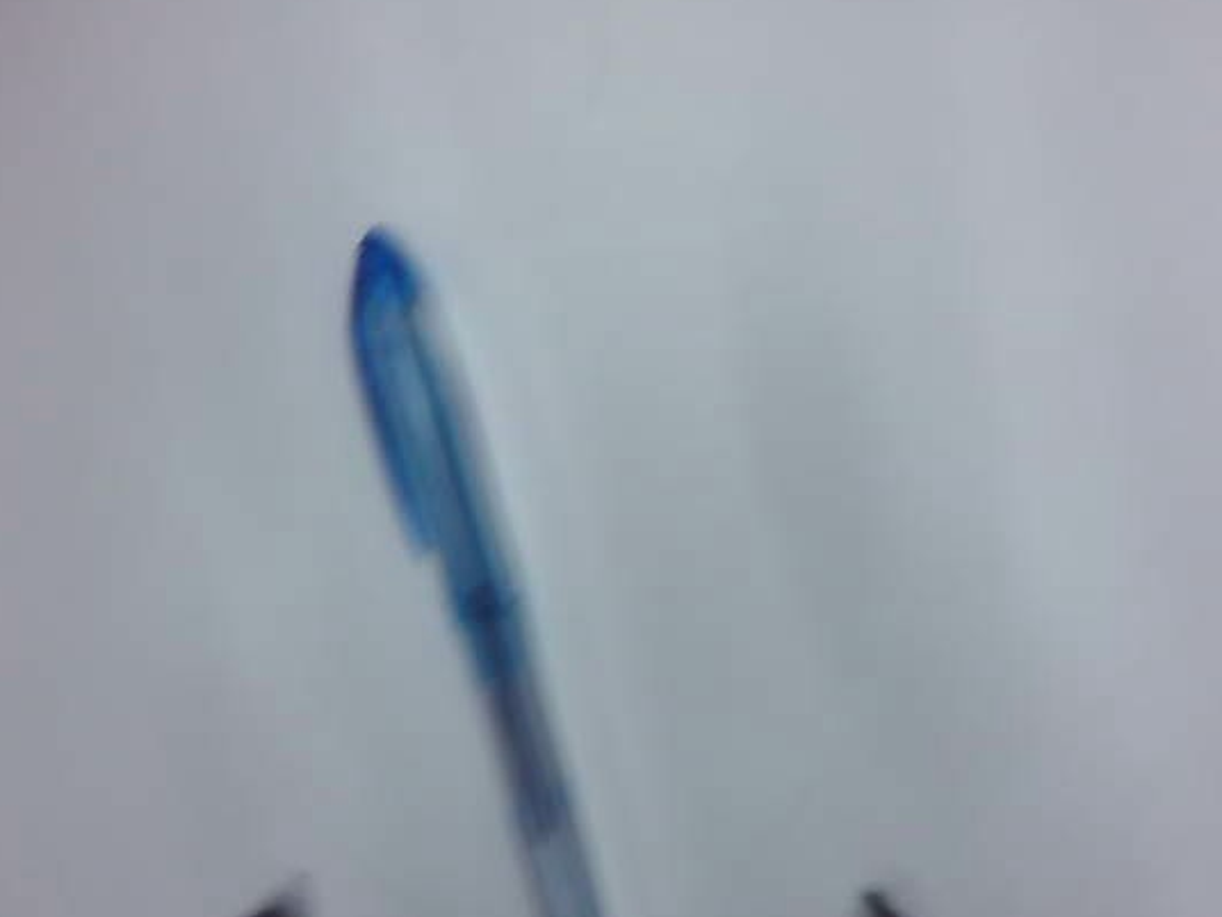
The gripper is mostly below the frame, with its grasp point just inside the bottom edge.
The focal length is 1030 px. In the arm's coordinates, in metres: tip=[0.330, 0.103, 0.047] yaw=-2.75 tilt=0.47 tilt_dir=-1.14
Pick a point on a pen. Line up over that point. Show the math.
Pen: at (477, 614)
Going straight down, the gripper lands at: (621, 671)
Error right in the image ≈ -0.026 m
Error up in the image ≈ 0.011 m
Image right, in the arm's axes = (cos(yaw), sin(yaw)) = (cos(-2.75), sin(-2.75)) = (-0.924, -0.382)
Image up, in the arm's axes = (-sin(yaw), cos(yaw)) = (0.382, -0.924)
Move = error right × image right + error up × image up = -0.026 × (-0.924, -0.382) + 0.011 × (0.382, -0.924) = (0.028, 0.000) m
Target = tip + move = (0.330, 0.103) + (0.028, 0.000) = (0.358, 0.103) m
Distance to move = √(0.028² + 0.000²) = 0.028 m
Lined up before moving (within 0.02 m)? 0.028 ≥ 0.02, so no
